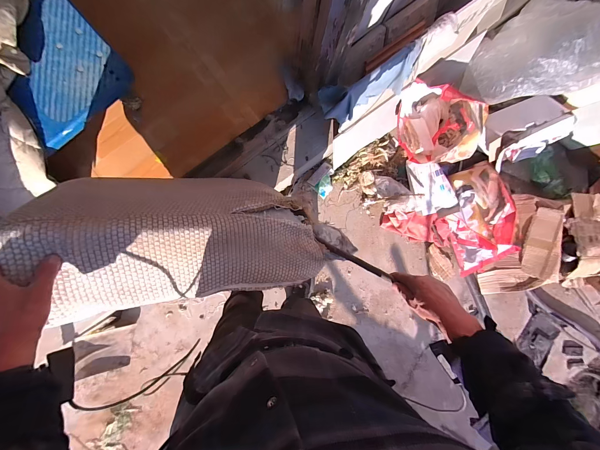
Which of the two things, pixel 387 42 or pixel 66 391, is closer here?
pixel 66 391

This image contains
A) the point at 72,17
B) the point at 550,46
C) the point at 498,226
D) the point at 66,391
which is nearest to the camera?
the point at 66,391

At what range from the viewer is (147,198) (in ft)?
1.73

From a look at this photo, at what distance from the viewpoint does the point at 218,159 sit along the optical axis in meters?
1.03

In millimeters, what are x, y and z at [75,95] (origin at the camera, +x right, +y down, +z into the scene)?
(-653, -378, 776)

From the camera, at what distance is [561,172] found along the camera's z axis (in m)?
1.30

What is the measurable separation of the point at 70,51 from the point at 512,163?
5.962 feet

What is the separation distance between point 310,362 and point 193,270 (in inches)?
12.17

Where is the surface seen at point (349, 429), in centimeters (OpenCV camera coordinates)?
(4.1, 17.1, 22.3)

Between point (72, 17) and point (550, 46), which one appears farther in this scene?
point (550, 46)

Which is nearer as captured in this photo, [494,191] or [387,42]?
[387,42]

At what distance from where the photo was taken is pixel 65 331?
105.2cm

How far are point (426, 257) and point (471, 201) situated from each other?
1.142 ft

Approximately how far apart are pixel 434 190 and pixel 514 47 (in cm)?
61.2

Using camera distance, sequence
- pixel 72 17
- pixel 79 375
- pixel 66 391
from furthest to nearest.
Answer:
pixel 79 375 > pixel 72 17 > pixel 66 391

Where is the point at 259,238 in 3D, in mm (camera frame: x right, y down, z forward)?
(-86, 29, 573)

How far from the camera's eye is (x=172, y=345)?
1266 millimetres

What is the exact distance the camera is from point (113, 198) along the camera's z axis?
1.607 ft

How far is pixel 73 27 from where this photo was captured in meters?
0.76

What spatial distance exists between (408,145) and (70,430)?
197.8cm

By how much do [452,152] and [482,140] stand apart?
0.23 meters

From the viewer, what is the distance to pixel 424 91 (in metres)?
1.06

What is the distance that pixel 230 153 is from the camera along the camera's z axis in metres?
1.03
